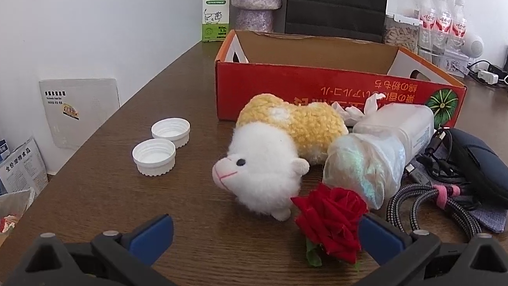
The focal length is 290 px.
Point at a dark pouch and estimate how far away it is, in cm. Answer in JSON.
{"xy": [496, 186], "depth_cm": 19.3}
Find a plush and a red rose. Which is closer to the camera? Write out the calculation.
Plush: at (263, 168), depth ≈ 19.5 cm
Red rose: at (330, 216), depth ≈ 17.0 cm
Comparison: 17.0 < 19.5
Answer: red rose
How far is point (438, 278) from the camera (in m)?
0.062
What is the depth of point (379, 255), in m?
0.109
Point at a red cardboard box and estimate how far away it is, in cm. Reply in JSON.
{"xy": [304, 70], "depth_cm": 30.6}
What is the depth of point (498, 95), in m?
0.578
